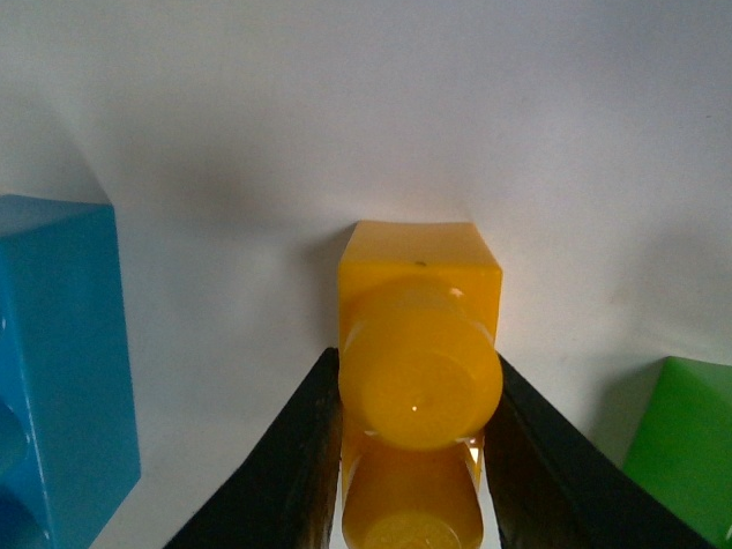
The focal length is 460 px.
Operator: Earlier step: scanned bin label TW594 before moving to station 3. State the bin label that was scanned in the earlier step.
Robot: TW594
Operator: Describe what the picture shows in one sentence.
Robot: A close-up view from above shows an orange-yellow block with rounded studs between two dark gripper fingers on a pale surface, with a blue block on the left and part of a green one on the right.
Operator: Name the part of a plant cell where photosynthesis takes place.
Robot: Photosynthesis takes place in the chloroplasts.
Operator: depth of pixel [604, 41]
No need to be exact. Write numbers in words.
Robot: one hundred six millimetres
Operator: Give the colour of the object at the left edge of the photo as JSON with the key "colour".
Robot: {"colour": "blue"}
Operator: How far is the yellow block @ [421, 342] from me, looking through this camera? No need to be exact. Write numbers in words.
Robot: seventy-two millimetres
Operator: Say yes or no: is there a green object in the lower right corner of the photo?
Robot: Yes, there is.
